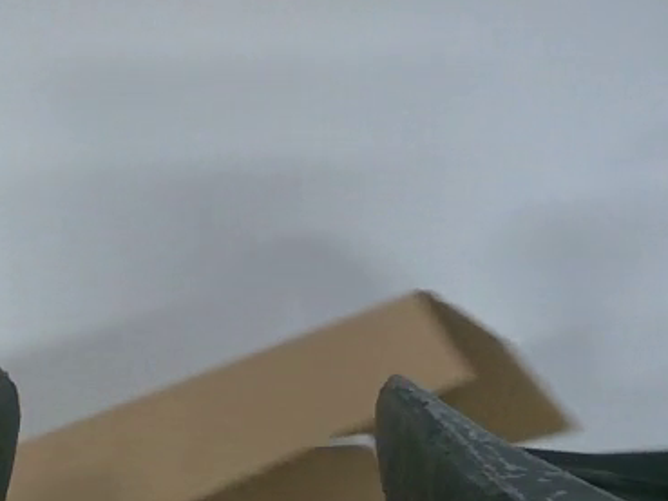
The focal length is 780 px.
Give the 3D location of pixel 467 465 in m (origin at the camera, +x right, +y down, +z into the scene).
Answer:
(0.016, 0.027, 0.099)

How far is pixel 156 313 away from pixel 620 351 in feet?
0.774

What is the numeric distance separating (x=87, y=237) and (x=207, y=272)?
5.5 centimetres

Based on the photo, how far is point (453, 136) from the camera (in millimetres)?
420

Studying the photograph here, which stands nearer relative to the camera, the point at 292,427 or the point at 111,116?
the point at 292,427

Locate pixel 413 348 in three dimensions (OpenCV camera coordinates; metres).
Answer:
(0.022, 0.028, 0.225)

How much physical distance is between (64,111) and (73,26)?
45 mm

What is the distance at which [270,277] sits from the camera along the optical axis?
0.358 meters

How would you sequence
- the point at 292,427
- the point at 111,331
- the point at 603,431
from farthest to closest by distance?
the point at 603,431 > the point at 111,331 > the point at 292,427

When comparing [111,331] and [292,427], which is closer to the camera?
[292,427]

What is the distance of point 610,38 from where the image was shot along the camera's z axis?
1.580 ft

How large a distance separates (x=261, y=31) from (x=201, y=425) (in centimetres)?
24.8

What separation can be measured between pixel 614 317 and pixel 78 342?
269mm

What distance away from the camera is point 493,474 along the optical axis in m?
0.096

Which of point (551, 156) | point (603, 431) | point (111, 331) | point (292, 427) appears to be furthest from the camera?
point (551, 156)

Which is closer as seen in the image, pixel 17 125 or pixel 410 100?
pixel 17 125

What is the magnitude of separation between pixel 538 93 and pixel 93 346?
27.8 cm

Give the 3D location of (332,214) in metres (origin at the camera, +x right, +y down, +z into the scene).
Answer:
(-0.002, -0.017, 0.380)

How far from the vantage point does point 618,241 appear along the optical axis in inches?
17.20

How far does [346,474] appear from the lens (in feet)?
1.123

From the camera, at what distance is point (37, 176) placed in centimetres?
33.2

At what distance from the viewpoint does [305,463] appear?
33.7 cm

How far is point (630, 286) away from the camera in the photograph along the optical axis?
1.412 ft
